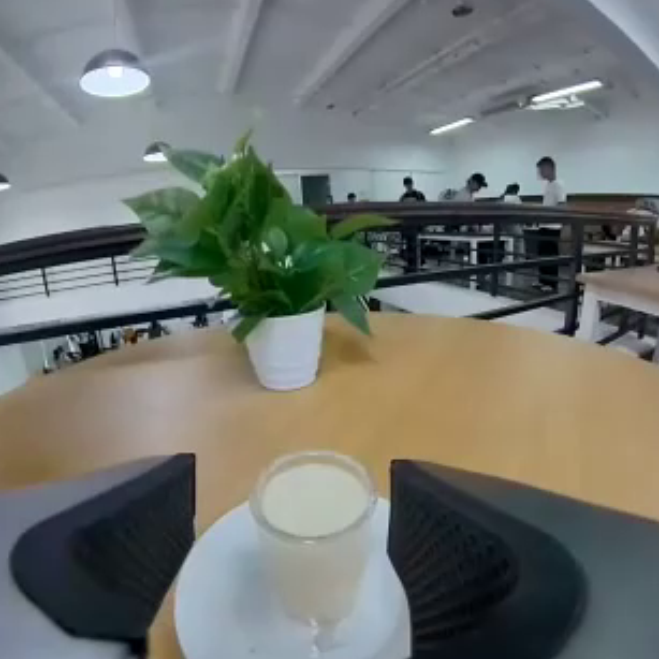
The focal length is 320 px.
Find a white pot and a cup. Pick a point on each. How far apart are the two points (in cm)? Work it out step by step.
White pot: at (284, 346), depth ≈ 35.4 cm
Cup: at (303, 559), depth ≈ 10.8 cm
Gap in the image plane ≈ 6.0 cm
Depth gap = 35.4 - 10.8 = 24.6 cm
Total distance = √(gap in the image plane² + depth gap²) = √(6.0² + 24.6²) = 25.3 cm
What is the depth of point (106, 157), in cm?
454.2
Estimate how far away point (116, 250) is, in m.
0.71
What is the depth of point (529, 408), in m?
0.29
